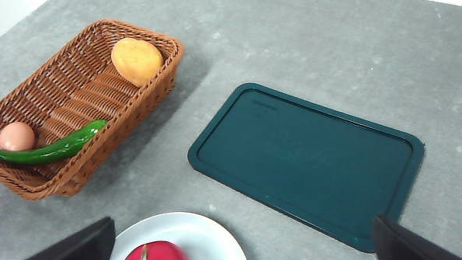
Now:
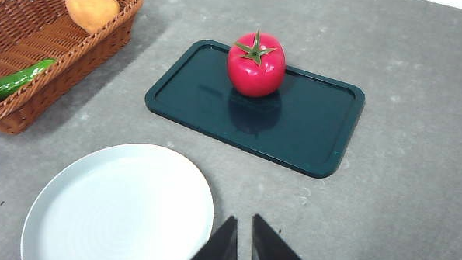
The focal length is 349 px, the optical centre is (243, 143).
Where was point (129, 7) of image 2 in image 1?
[170, 59]
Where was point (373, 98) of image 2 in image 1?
[434, 150]
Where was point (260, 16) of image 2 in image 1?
[306, 48]
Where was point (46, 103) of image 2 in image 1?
[97, 164]
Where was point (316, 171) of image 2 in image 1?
[366, 246]
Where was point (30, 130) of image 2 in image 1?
[84, 191]
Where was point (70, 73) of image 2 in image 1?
[118, 132]
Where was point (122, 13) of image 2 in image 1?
[164, 67]
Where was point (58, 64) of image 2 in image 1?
[105, 130]
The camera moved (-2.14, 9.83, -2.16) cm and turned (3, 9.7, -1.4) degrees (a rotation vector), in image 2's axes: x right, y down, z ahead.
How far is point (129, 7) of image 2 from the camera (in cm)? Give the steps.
In image 1: (170, 59)
Lens distortion: small
Without the rotation = (170, 59) rotated by (-3, -9.7, 1.4) degrees = (109, 72)
Parallax in y = 72 - 7 = 65 px
Pixels from centre = 72 - 143 = -71 px
Depth = (focal length * move down - pixels from centre * move ahead) / parallax = (349 * 9.83 - (-71) * (-2.16)) / 65 = (3430.67 - 153.36) / 65 = 3277.31 / 65 = 50.4 cm
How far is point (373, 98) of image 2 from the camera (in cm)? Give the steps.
In image 1: (434, 150)
Lens distortion: small
Without the rotation = (434, 150) rotated by (-3, -9.7, 1.4) degrees = (363, 171)
Parallax in y = 171 - 98 = 73 px
Pixels from centre = 171 - 143 = 28 px
Depth = (focal length * move down - pixels from centre * move ahead) / parallax = (349 * 9.83 - 28 * (-2.16)) / 73 = (3430.67 - (-60.48)) / 73 = 3491.15 / 73 = 47.8 cm
